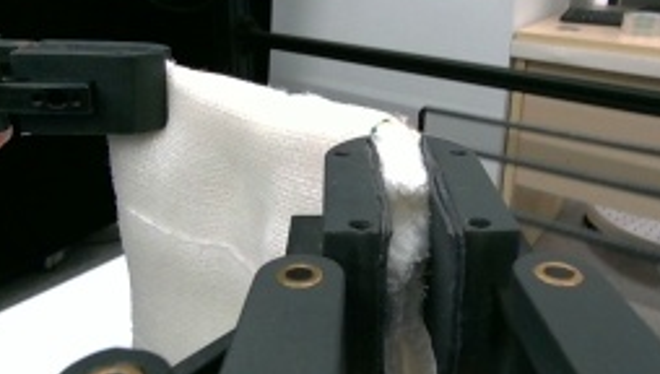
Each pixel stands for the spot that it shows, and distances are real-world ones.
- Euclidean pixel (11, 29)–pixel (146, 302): 135 cm.
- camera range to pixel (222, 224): 17 cm.
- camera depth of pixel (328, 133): 14 cm.
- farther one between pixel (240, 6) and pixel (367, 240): Pixel (240, 6).
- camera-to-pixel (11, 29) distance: 129 cm.
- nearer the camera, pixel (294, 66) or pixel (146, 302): Pixel (146, 302).
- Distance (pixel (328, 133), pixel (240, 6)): 151 cm.
